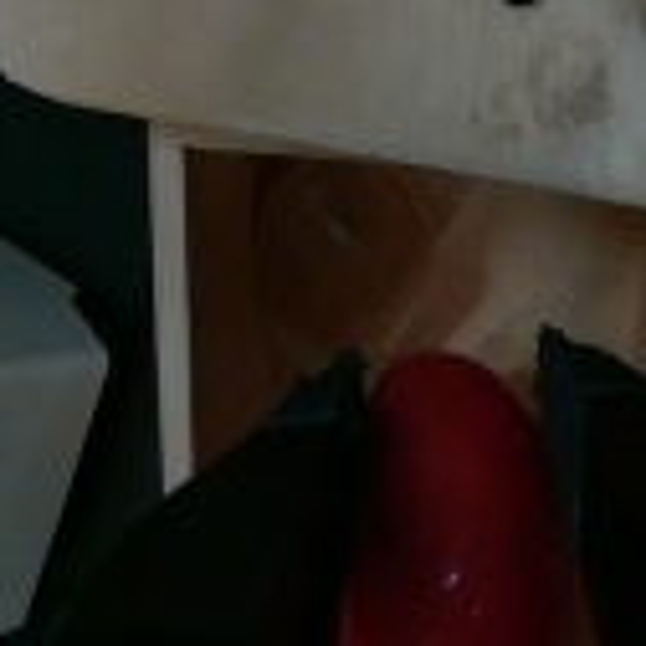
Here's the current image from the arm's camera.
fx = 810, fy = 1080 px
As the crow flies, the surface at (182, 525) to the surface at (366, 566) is 4.0 centimetres.
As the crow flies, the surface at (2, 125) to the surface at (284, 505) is 16.5 centimetres.
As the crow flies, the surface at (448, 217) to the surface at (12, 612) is 14.5 centimetres.
